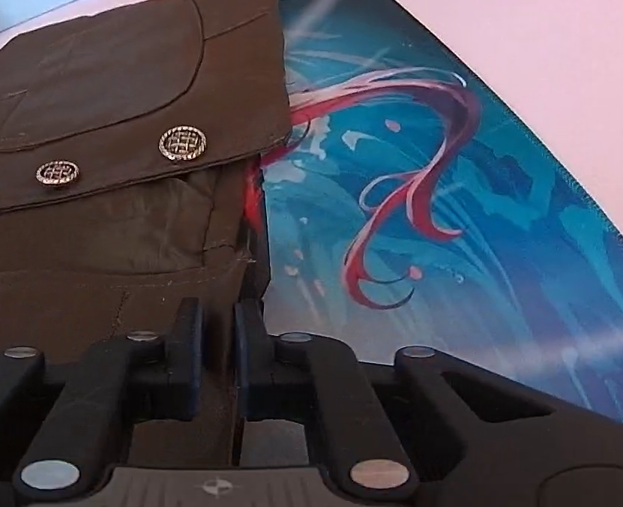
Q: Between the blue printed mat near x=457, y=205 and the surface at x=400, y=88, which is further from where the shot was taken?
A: surface at x=400, y=88
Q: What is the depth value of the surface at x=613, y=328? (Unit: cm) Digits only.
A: 16.0
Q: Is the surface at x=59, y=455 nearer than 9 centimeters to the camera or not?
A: Yes.
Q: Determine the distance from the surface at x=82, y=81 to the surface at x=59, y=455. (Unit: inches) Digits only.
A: 11.3
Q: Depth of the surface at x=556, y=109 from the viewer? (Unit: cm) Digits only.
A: 23.7
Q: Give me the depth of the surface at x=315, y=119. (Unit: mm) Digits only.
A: 258
